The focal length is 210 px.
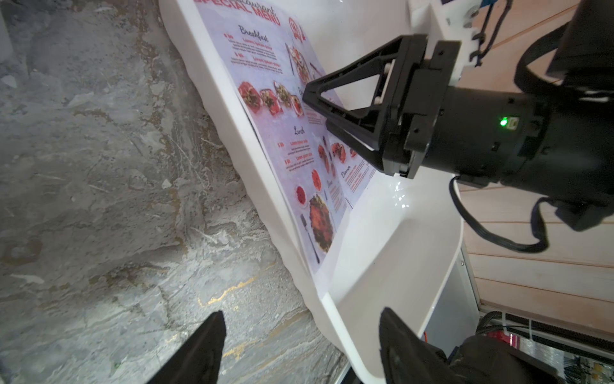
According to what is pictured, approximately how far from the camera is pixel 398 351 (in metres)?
0.07

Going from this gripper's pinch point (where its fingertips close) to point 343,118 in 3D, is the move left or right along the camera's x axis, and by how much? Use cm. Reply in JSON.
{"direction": "right", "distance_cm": 3.1}

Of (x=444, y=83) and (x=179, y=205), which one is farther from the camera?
(x=179, y=205)

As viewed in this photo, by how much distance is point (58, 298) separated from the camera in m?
0.12

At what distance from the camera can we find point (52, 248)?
4.70 inches

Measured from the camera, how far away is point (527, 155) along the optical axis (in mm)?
129

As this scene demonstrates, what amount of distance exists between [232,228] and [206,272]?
0.04 meters

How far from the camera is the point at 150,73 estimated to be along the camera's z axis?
0.15m

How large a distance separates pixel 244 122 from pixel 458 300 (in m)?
0.51

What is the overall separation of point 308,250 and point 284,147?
6.4 cm

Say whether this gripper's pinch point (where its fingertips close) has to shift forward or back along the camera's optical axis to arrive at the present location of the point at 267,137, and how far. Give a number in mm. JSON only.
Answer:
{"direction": "forward", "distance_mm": 37}

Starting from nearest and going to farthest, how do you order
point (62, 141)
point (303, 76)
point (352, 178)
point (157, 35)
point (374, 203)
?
point (62, 141) < point (157, 35) < point (303, 76) < point (352, 178) < point (374, 203)

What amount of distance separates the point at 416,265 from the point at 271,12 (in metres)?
0.29

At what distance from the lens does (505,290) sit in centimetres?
45.8

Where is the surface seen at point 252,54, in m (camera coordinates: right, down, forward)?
(-0.032, -0.087, 0.141)

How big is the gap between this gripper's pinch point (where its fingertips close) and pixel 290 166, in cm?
8.4

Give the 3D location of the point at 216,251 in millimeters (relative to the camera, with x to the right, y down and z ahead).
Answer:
(-67, 40, 170)

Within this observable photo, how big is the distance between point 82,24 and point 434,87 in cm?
21.5

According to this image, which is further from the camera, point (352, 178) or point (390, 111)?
point (352, 178)

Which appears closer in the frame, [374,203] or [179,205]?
[179,205]

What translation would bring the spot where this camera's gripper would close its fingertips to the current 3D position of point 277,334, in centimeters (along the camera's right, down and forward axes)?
(-2.2, 6.8, 10.2)

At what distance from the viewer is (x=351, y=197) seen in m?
0.26

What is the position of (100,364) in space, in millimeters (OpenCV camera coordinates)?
(-120, 94, 128)

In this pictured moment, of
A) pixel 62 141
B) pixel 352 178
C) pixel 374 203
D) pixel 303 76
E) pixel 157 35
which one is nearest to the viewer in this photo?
pixel 62 141

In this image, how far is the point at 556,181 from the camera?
0.13 m

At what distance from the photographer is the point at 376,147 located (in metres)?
0.15

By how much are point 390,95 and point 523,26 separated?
0.31 metres
